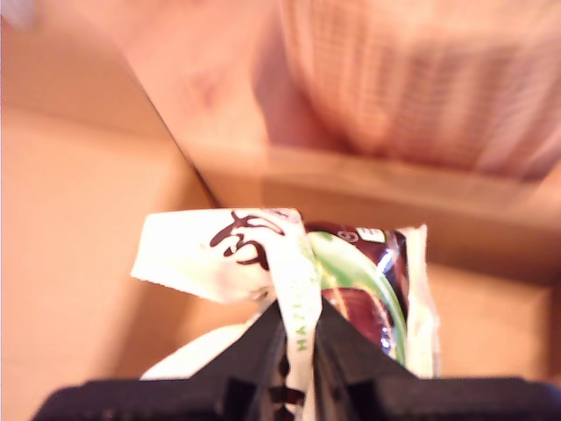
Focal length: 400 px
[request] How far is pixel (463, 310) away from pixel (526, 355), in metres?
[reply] 0.034 metres
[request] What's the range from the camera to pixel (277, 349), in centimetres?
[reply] 9.4 centimetres
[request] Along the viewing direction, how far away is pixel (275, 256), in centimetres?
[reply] 11.0 centimetres
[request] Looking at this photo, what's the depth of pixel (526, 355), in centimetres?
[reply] 19.4 centimetres
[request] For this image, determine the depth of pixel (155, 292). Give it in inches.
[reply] 8.0 inches
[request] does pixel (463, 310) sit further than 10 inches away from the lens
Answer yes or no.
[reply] no
